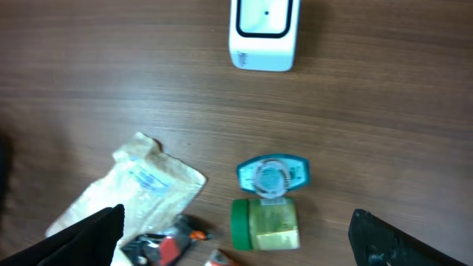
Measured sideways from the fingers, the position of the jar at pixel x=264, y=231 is 0.036 meters to the right.
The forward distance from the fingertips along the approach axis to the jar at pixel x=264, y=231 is 0.142 meters.
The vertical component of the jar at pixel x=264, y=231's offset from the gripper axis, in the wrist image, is 0.158 meters down.
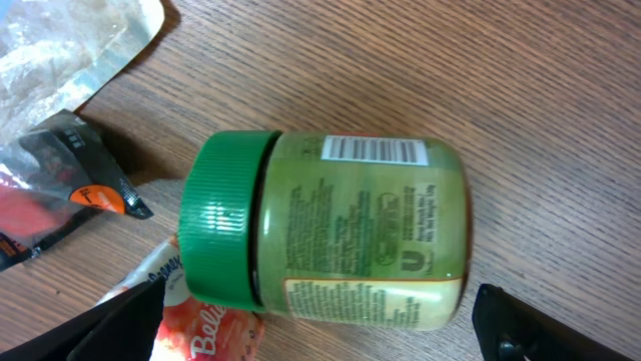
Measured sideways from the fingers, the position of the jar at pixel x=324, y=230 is 0.002 meters to the right.
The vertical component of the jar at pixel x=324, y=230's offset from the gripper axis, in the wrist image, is 0.026 meters up.
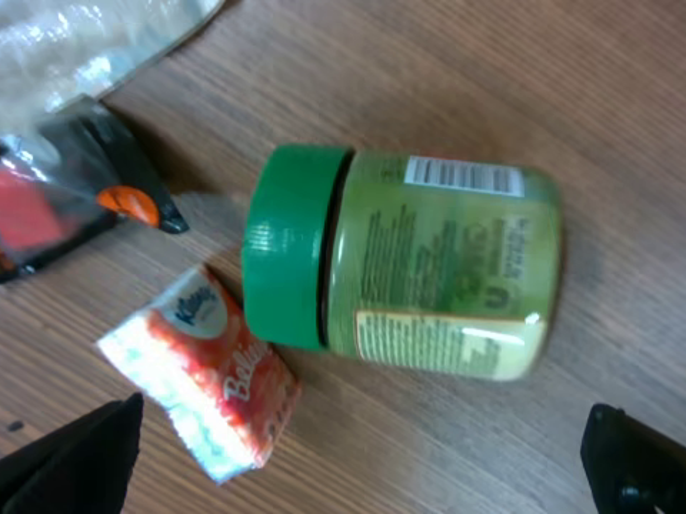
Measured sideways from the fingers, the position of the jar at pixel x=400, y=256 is 0.010 meters to the right.
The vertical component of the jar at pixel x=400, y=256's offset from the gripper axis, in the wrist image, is 0.025 meters up.
